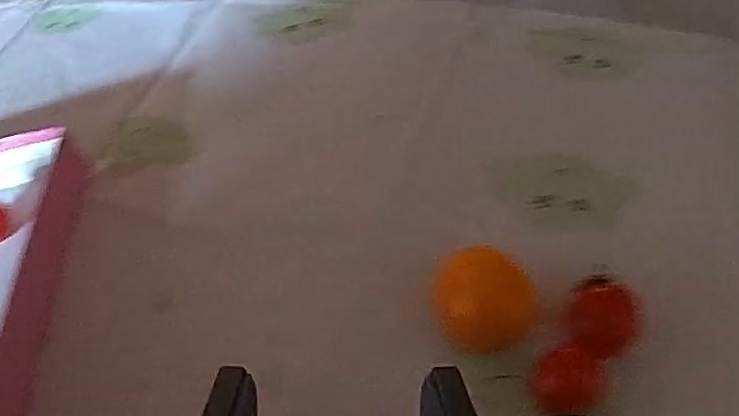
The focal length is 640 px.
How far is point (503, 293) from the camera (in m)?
0.221
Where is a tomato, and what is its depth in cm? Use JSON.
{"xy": [602, 312], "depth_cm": 21.5}
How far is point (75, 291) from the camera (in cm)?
29.1
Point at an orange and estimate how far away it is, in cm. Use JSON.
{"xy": [481, 293], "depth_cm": 22.3}
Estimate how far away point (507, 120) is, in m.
0.302
